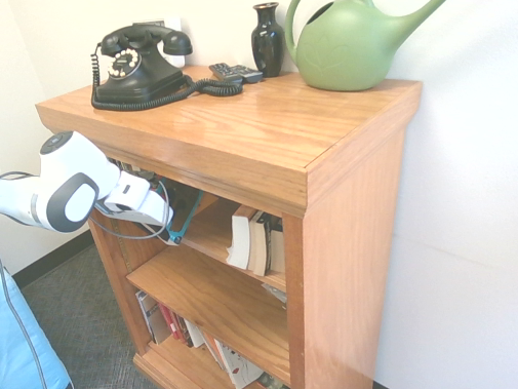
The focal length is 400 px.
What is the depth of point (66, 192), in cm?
67.1
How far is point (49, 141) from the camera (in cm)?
70.4
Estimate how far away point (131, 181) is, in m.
0.775
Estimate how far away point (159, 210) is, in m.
0.781
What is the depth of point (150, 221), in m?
0.819
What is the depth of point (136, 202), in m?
0.750
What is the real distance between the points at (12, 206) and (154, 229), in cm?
28.9
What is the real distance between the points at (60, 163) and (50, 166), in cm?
1.7
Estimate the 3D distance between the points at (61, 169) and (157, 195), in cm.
18.7
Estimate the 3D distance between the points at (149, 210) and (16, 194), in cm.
24.0
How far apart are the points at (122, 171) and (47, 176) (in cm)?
15.0
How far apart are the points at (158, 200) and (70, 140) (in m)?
0.198
